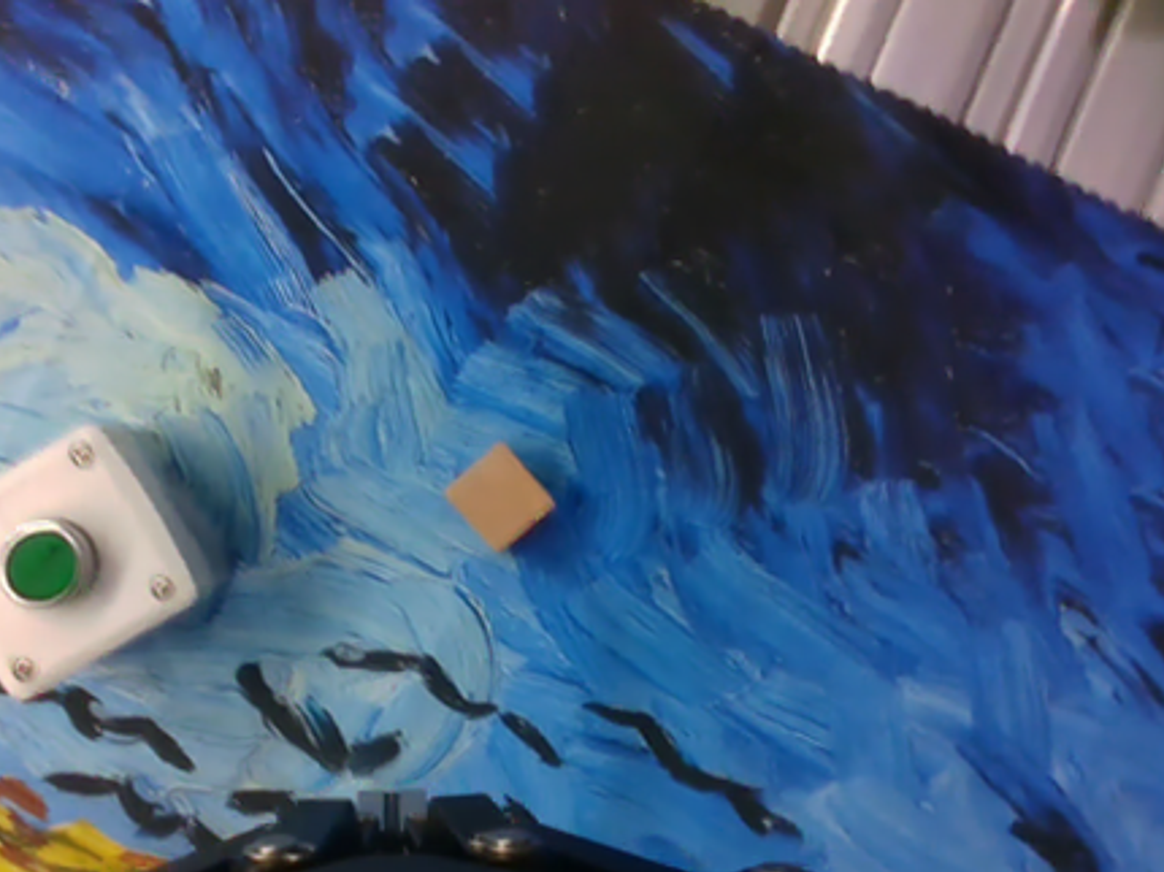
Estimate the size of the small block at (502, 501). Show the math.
True size ≈ 3.1 cm
Opposite edges: (472, 466), (527, 530)
Apparent size = sqrt((527 - 472)^2 + (530 - 466)^2) = 84 px
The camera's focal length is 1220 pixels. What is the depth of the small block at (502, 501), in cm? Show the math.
Depth = focal length * true size / apparent size = 1220 * 3.1 / 84 = 45.0 cm
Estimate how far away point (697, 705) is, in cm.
47.5
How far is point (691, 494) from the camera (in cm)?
47.3
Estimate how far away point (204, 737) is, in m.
0.48
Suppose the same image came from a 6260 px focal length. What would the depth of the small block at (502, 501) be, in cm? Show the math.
Depth = focal length * true size / apparent size = 6260 * 3.1 / 84 = 231.0 cm
